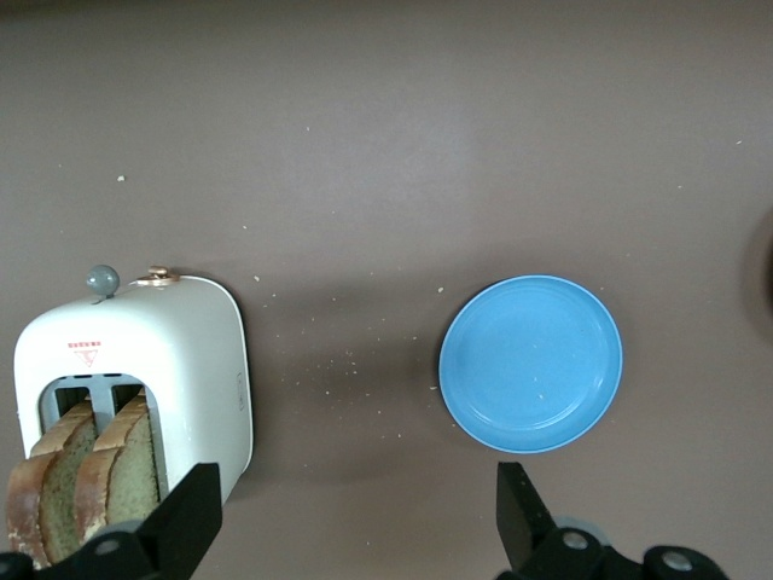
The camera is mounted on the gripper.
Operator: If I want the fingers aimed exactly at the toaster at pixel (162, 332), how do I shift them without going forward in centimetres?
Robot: 15.9 centimeters to the left, 1.8 centimeters up.
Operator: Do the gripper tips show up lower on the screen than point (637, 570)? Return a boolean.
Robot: False.
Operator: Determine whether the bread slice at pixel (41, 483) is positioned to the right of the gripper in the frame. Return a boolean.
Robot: False
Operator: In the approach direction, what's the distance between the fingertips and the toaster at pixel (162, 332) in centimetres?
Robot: 18.3 centimeters.
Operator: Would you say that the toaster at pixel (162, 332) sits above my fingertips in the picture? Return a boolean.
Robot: True.
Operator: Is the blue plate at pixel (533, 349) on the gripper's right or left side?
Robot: Right.
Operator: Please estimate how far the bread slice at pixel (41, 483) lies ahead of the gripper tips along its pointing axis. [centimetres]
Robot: 12.5 centimeters.
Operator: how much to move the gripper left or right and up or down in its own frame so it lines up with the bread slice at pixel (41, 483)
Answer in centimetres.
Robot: 21.2 centimeters to the left, 6.9 centimeters down.
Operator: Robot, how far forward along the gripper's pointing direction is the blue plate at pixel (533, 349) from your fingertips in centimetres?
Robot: 34.9 centimeters.
